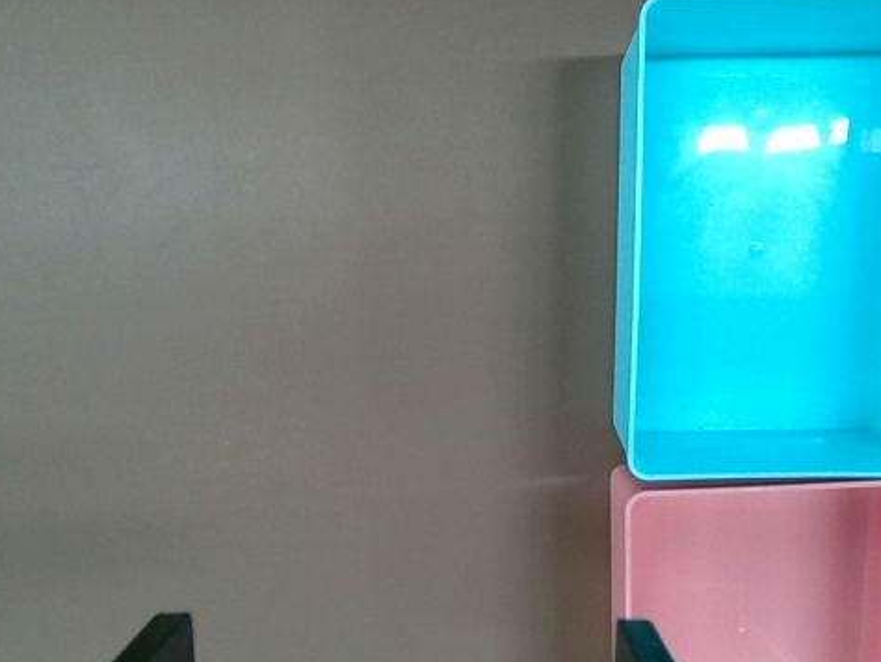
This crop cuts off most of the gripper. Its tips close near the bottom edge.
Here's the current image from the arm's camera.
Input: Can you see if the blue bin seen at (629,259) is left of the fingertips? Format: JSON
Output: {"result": false}
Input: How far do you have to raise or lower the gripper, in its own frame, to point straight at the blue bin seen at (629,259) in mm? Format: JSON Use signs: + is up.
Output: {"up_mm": 99}
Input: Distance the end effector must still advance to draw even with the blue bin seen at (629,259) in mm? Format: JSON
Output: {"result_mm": 352}
